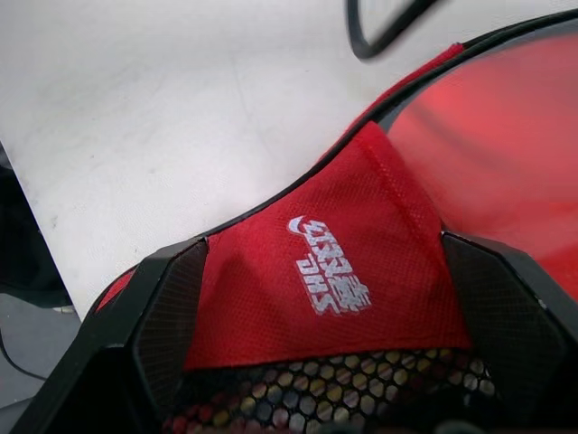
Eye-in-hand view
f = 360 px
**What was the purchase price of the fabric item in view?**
The photo cannot show that.

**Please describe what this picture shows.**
The picture shows a red fabric item with black edging and a white printed logo, lying on a pale surface between two dark gripper fingers, with a black mesh pattern in the foreground.

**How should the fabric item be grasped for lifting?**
Grip a fold of fabric firmly.

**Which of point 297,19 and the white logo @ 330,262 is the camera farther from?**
Point 297,19

